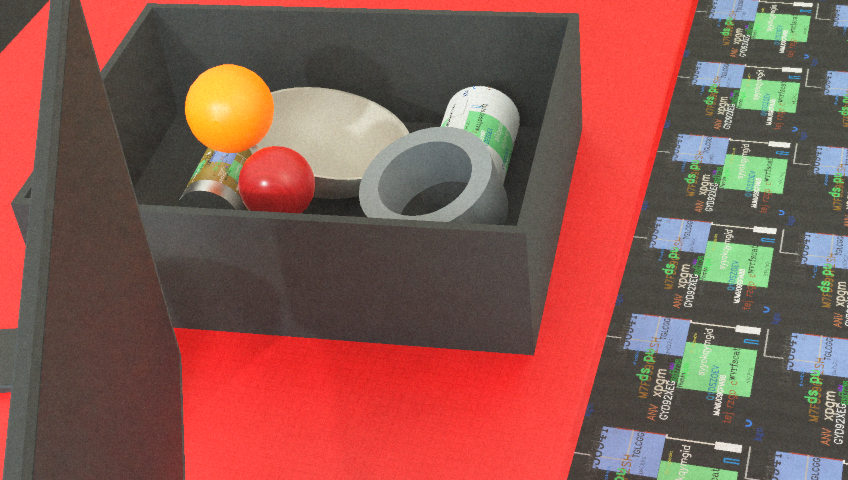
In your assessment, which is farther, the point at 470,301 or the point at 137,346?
the point at 470,301

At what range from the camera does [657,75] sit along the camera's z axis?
1.357 m

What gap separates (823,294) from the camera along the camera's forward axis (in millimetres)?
2126

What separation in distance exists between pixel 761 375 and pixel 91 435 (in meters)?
1.520

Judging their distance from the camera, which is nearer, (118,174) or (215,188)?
(118,174)

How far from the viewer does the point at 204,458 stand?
103.2 centimetres

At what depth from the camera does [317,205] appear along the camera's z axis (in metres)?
1.246

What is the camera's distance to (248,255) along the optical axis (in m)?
1.076

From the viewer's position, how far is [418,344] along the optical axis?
43.28 inches

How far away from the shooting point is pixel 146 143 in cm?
131.3

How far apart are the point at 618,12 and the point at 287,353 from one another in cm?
56.0

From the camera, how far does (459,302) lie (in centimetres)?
106.1

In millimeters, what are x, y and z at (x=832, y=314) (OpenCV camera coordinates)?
(600, 109, 2091)

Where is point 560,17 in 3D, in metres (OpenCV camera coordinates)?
(0.118, -0.192, 1.226)

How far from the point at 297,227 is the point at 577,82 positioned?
328 mm

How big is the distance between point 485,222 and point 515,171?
18.4 cm

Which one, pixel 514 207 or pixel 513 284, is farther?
pixel 514 207

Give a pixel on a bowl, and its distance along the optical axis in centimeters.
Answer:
(331, 135), 129.2 centimeters
